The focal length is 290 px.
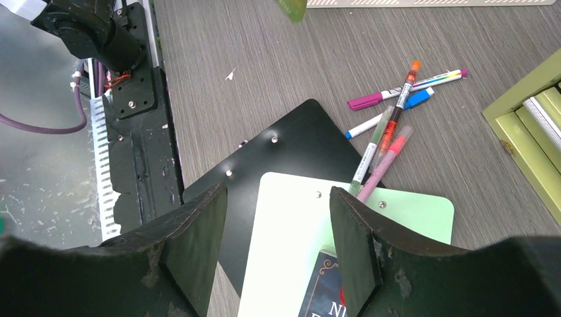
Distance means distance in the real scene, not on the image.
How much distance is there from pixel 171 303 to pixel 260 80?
0.356 m

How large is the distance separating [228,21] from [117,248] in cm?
43.6

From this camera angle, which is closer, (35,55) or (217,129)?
(217,129)

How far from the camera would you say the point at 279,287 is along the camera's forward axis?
33.1 centimetres

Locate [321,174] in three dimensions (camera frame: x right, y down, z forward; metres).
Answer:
(0.048, 0.018, 0.346)

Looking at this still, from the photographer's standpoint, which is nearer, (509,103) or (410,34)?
(509,103)

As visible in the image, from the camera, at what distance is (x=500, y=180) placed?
1.013ft

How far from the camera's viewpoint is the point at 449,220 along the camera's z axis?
0.302m

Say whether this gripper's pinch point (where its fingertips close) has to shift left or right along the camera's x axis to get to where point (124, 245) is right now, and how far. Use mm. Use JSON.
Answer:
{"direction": "left", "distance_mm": 36}

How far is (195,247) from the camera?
0.097 metres

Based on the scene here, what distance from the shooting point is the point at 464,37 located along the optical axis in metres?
0.351

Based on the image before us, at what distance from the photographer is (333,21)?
39.6 centimetres

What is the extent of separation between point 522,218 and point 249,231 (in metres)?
0.299

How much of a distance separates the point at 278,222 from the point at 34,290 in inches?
12.25

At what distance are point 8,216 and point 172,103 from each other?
31.1 centimetres

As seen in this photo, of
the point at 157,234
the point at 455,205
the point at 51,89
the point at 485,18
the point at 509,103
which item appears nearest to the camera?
the point at 157,234

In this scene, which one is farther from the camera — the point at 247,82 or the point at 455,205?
the point at 247,82

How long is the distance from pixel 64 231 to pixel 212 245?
414 mm

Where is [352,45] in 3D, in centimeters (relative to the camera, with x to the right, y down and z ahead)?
(9.5, -15.3, 38.2)

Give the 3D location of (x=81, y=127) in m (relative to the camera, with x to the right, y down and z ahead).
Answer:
(-0.312, -0.049, 0.442)

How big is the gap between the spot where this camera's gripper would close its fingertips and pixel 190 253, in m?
0.065

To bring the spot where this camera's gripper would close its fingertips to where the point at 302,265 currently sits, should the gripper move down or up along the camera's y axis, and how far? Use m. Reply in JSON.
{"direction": "down", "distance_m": 0.106}

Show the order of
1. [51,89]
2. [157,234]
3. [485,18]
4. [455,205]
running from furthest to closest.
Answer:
[51,89], [485,18], [455,205], [157,234]

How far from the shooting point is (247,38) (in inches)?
16.55

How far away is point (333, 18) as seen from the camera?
0.397 meters

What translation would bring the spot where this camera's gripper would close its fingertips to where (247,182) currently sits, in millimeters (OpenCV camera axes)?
(-41, 13, 215)

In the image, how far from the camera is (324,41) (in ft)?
1.286
